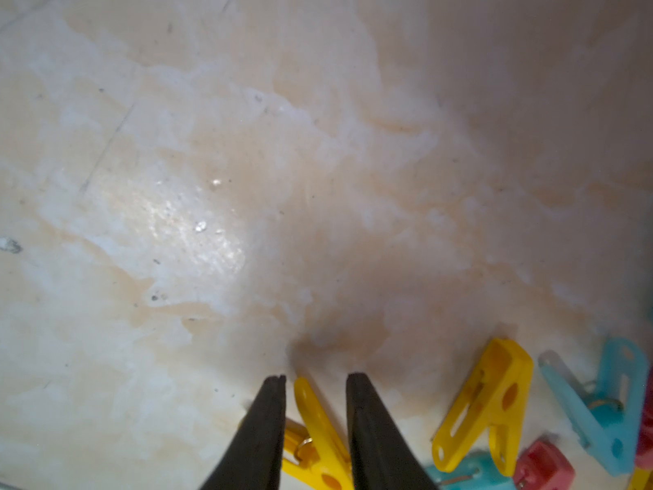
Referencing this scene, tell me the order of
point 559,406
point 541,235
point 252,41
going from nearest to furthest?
point 252,41 → point 541,235 → point 559,406

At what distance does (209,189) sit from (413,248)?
0.070 meters

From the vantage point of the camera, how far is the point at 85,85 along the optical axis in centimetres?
7.4

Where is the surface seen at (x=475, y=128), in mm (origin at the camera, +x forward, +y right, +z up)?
(86, 45, 33)

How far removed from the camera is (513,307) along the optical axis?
106 mm

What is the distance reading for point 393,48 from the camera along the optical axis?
0.256 ft

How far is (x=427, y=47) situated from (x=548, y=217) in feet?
0.215

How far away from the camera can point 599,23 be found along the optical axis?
3.18 inches

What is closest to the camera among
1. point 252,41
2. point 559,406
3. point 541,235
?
point 252,41

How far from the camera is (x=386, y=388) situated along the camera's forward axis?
112mm

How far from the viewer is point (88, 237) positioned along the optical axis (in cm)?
8.6

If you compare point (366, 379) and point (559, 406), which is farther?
point (559, 406)

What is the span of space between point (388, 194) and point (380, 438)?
0.208ft

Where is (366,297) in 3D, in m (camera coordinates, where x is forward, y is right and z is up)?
(0.100, 0.014, -0.017)

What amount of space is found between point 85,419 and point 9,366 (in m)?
0.033

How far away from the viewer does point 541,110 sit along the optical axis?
86mm

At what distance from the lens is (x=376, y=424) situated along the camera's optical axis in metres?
0.072

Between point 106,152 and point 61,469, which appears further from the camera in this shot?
point 61,469

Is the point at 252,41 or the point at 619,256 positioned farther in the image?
the point at 619,256

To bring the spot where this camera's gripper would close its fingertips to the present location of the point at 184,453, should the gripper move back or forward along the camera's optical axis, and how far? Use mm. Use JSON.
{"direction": "forward", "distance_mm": 19}

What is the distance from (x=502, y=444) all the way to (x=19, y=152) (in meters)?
0.194

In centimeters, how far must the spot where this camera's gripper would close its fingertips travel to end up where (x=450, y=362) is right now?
5.1

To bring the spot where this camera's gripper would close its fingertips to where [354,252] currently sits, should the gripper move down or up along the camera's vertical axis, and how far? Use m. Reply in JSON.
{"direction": "up", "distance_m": 0.048}

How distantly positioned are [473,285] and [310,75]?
8.5cm

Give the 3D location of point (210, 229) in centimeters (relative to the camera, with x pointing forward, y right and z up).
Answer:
(8.8, -3.8, 0.5)

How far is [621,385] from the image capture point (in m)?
0.117

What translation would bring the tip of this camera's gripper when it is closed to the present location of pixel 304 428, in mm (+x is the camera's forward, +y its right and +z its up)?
(16, -9, -19)
